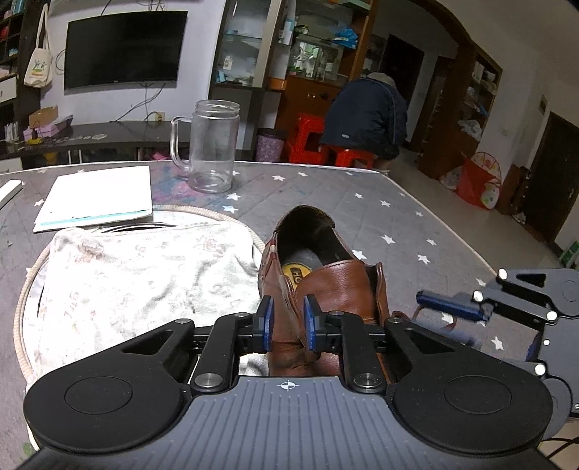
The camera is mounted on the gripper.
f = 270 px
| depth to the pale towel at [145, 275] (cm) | 26 |
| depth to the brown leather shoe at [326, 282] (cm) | 17 |
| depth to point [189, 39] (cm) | 162 |
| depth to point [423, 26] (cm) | 283 |
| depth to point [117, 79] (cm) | 158 |
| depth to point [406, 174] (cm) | 312 |
